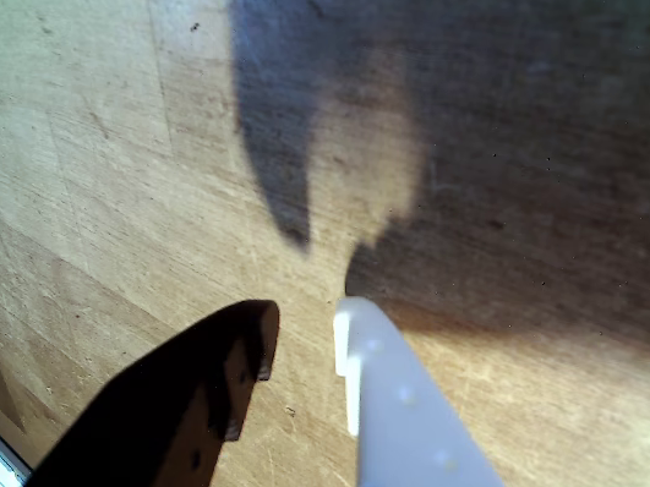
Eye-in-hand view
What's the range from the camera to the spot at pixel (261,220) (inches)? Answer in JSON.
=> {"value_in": 5.2}
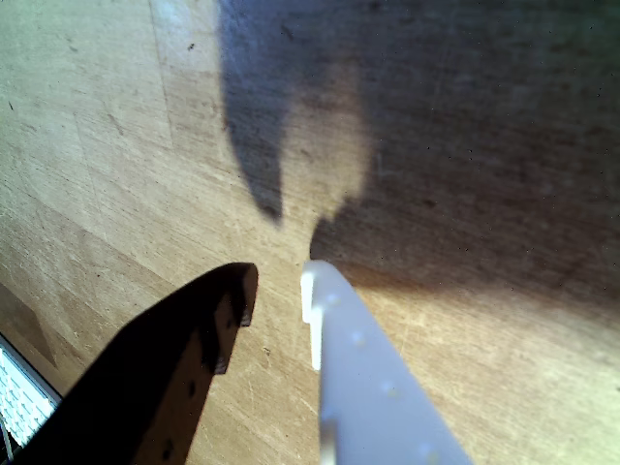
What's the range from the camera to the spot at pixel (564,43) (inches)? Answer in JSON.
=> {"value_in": 2.7}
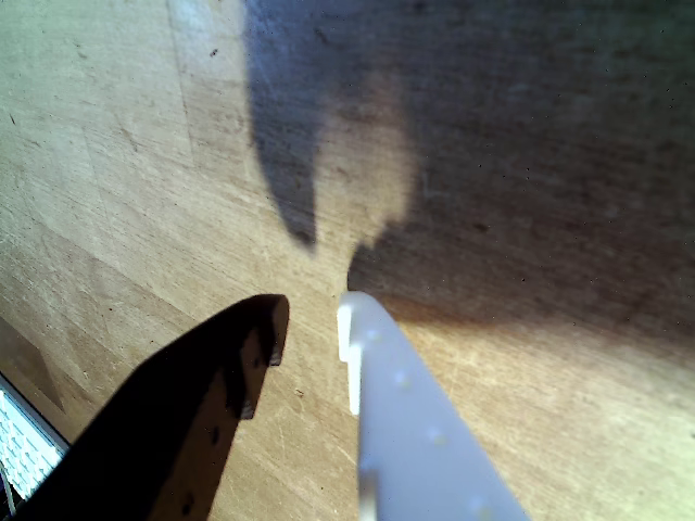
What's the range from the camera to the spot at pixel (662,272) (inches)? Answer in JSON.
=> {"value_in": 3.1}
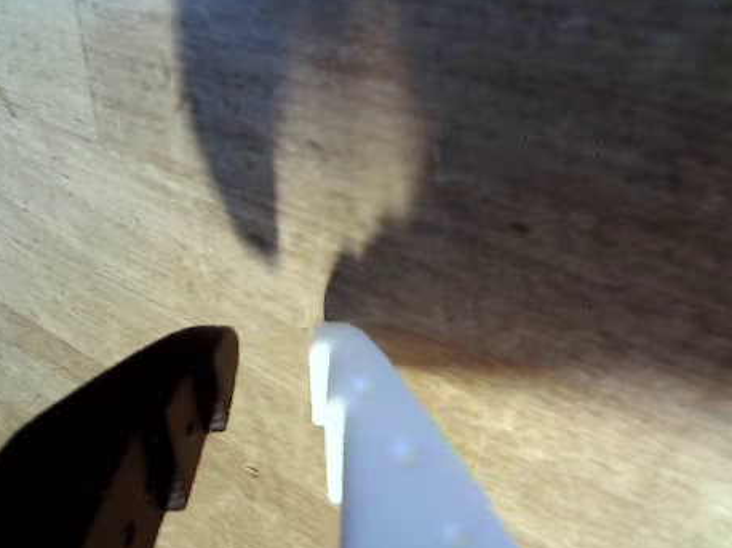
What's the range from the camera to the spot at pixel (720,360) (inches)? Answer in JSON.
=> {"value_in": 3.5}
